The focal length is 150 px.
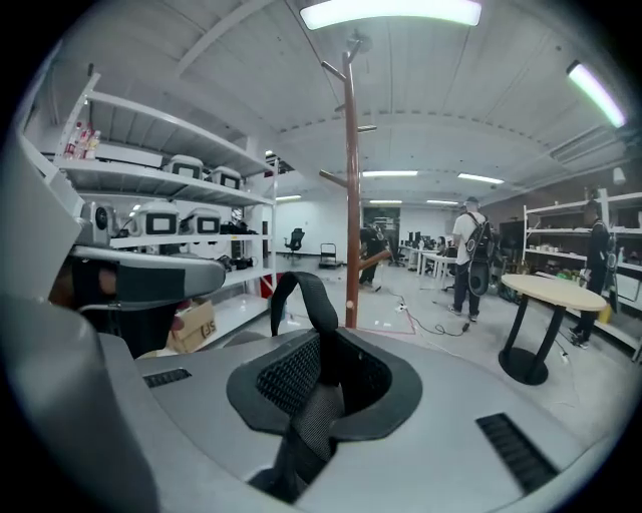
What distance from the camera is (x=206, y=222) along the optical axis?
3.503 feet

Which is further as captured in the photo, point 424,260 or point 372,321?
point 424,260

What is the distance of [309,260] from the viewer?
207.48 inches

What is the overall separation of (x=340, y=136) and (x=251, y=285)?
2856mm

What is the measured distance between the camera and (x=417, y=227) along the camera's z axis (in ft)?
15.058

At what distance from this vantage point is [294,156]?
271.7cm

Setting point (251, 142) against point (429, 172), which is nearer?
point (251, 142)

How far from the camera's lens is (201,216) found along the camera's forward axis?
3.344 feet

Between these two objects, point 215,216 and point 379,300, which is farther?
point 379,300

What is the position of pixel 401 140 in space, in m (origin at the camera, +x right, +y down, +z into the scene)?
(1.325, -2.051, 2.152)

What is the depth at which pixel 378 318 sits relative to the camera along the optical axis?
5.765 ft

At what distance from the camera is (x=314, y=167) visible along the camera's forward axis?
11.741ft

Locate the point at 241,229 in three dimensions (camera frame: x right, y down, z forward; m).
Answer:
(-0.900, -0.265, 1.439)

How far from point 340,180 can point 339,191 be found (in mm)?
4750

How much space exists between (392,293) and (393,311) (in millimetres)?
739

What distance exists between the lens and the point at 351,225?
1.163ft

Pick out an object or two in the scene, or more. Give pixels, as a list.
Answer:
- strap (320,305)

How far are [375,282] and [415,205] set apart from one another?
3.184 metres
